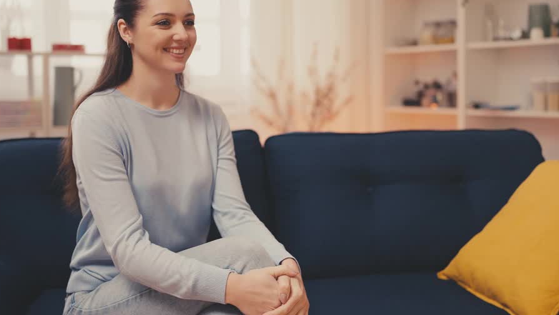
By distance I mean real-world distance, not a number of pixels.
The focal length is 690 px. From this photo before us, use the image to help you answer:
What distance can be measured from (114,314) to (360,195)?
3.03 feet

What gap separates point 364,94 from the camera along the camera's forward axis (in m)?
4.96

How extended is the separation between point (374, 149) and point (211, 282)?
0.93 m

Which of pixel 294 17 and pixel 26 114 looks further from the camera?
pixel 294 17

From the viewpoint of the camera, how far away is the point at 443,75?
15.8ft

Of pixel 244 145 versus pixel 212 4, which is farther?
pixel 212 4

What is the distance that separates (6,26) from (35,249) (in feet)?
7.02

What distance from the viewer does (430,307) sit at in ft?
5.84

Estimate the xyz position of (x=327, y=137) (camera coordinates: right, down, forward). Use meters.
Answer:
(0.15, -0.06, 2.18)

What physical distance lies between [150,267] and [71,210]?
57cm

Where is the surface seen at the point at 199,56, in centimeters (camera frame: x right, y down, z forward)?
(-51, -65, 442)

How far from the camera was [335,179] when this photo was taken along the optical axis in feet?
6.93

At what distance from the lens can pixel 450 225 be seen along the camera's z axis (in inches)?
83.2

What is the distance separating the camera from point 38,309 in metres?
1.75

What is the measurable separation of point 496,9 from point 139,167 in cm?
336

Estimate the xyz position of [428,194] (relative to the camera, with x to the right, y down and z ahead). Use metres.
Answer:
(0.46, 0.11, 2.15)

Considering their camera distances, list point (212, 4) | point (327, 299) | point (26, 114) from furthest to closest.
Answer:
point (212, 4) → point (26, 114) → point (327, 299)

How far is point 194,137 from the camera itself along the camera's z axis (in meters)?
1.73

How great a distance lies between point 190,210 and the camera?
1667mm

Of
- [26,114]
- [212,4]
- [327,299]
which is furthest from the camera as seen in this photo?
[212,4]

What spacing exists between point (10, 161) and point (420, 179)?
121cm

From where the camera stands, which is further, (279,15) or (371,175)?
(279,15)

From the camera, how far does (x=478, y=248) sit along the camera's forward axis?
1.95 meters
